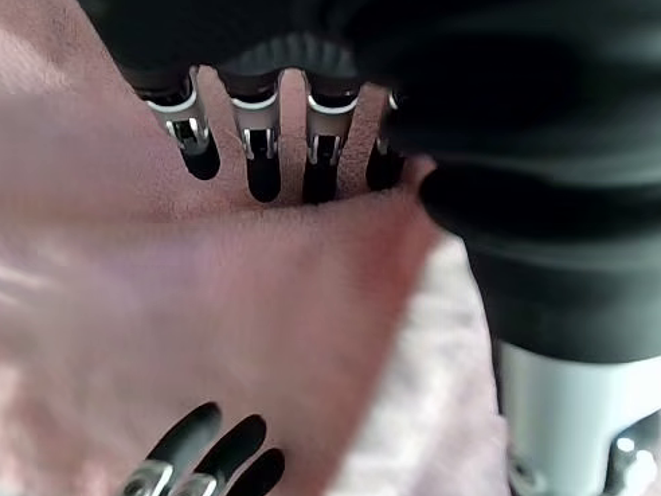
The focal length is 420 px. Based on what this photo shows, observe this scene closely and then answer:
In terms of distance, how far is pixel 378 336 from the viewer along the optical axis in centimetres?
15.3

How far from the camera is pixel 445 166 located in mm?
67

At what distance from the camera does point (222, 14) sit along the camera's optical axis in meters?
0.072

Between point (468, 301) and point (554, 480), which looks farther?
point (468, 301)

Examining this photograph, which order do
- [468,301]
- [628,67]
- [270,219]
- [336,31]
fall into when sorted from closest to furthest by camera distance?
1. [628,67]
2. [336,31]
3. [468,301]
4. [270,219]

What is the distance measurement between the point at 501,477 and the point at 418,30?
0.508ft

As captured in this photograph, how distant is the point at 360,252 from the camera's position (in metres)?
0.163

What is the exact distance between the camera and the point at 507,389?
79 millimetres

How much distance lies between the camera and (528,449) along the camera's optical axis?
0.078 meters

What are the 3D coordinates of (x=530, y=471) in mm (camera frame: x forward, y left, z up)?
(80, -38, -42)

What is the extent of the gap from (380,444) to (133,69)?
5.26 inches

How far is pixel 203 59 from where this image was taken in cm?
8.5

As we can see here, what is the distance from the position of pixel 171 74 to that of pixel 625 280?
3.70 inches

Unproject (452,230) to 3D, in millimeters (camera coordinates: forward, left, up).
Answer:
(70, -20, 3)

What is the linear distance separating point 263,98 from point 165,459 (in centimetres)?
12.2

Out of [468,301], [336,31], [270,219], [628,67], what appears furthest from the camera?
[270,219]

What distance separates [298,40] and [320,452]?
13.4 centimetres

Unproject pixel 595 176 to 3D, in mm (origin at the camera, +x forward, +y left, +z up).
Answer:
(51, -31, 8)

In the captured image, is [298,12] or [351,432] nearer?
[298,12]

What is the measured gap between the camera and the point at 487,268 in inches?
2.69

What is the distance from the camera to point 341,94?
115 millimetres

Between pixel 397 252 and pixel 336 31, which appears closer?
pixel 336 31

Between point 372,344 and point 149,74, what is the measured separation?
4.38 inches
